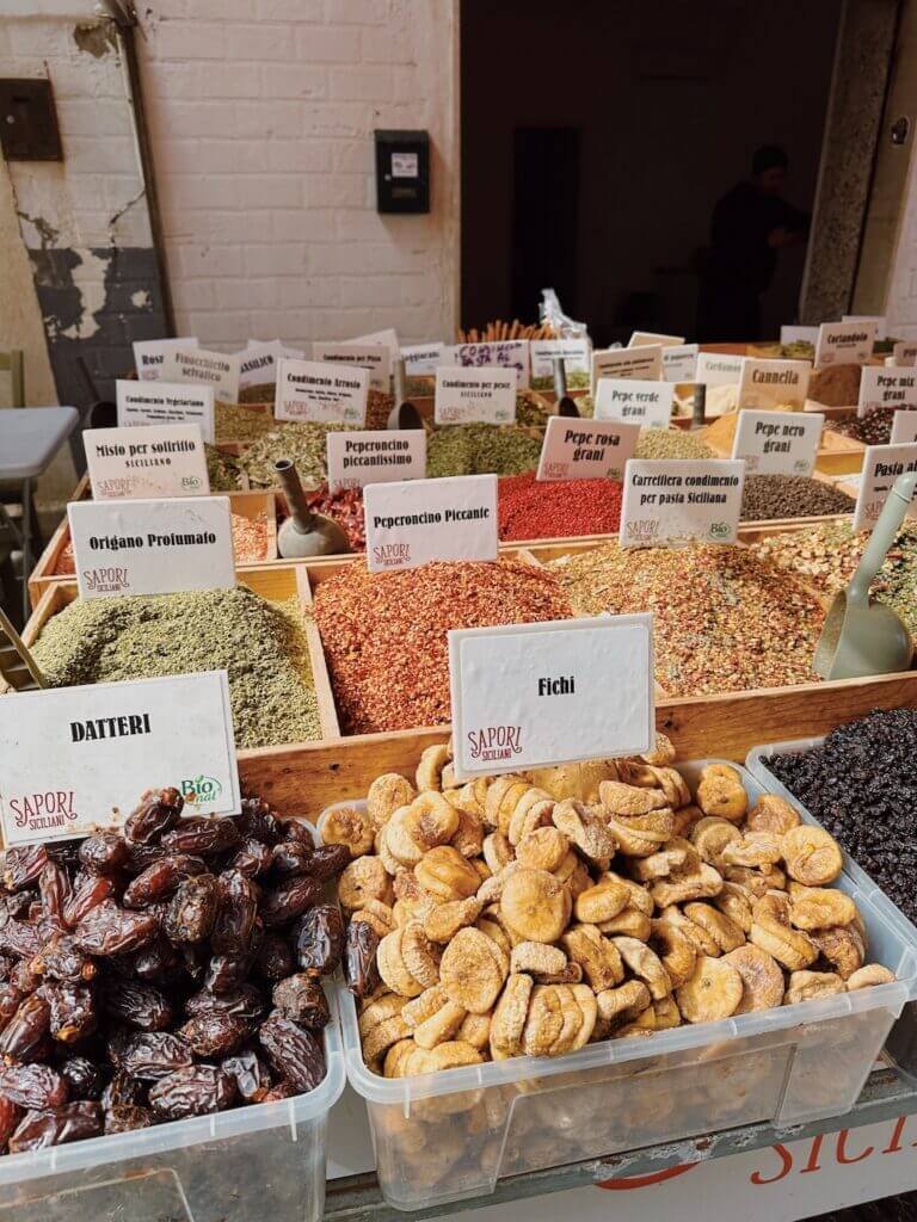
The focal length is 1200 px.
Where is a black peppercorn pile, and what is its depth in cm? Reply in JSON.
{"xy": [792, 498], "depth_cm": 139.0}
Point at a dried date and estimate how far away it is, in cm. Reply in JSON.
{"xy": [194, 1092], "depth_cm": 65.0}
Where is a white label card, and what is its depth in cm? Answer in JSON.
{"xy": [552, 693], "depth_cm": 77.7}
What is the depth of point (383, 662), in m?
0.996
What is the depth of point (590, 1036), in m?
0.672
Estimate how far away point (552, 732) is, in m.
0.783
